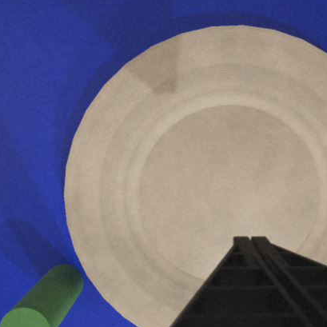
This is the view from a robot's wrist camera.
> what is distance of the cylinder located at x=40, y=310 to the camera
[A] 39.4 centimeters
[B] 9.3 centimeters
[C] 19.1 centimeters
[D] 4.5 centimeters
C
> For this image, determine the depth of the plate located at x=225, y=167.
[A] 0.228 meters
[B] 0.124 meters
A
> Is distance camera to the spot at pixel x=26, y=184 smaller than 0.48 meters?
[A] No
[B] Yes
B
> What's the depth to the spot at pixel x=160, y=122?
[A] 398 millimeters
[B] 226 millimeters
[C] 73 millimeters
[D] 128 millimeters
B
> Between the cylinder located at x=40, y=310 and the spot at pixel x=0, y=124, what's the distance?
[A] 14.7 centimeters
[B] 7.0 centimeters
A
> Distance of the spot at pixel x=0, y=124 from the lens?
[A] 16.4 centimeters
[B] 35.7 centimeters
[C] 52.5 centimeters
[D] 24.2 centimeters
D
